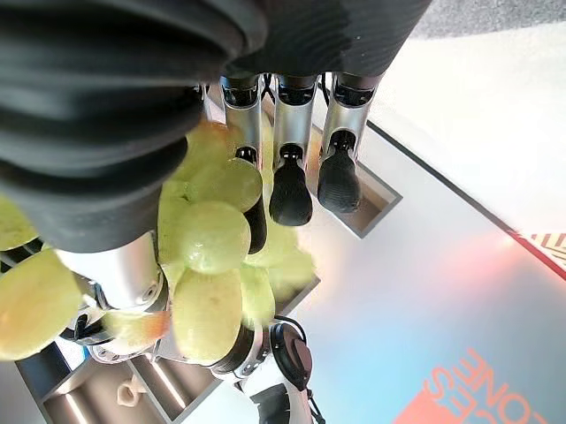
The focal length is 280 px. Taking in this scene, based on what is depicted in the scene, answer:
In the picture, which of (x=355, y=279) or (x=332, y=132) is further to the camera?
(x=355, y=279)

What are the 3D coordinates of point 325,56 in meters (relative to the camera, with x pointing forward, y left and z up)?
(0.075, -0.015, 0.045)

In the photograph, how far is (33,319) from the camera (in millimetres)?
107

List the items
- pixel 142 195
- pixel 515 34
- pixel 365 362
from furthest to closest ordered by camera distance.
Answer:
pixel 365 362 → pixel 515 34 → pixel 142 195

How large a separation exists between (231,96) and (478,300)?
56.92 inches

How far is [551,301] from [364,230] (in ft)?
2.759

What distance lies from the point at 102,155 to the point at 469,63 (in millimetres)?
1246

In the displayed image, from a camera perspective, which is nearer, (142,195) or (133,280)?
(142,195)

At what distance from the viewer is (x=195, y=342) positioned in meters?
0.110

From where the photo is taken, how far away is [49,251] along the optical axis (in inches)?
4.47

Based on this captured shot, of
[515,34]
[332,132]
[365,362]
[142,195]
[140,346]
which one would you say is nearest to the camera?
[142,195]

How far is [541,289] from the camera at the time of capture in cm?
122.0

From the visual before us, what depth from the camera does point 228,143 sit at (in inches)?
4.89

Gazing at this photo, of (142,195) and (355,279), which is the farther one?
(355,279)

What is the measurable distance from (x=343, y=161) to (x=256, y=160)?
4.1 cm

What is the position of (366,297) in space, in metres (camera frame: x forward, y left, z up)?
(1.189, -0.408, -0.300)

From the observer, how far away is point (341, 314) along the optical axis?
116.8cm

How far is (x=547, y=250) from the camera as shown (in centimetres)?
126.8

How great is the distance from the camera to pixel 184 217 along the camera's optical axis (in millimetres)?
107

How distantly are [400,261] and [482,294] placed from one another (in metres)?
0.359

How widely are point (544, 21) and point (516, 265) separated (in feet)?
3.179

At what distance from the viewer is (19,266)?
11.0 centimetres

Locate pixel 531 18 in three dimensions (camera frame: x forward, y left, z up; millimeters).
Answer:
(722, -688, 549)
